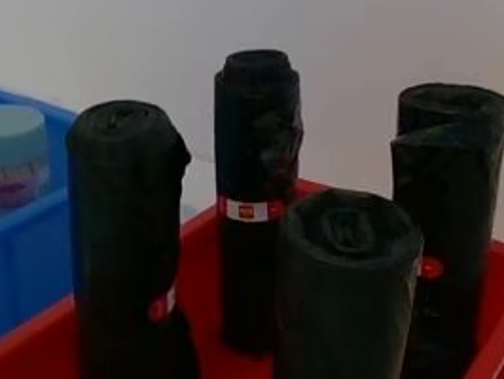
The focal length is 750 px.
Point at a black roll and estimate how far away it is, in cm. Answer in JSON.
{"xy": [139, 368], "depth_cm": 29.6}
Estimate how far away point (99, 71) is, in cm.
63.5
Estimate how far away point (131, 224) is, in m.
0.26
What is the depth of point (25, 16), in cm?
65.4
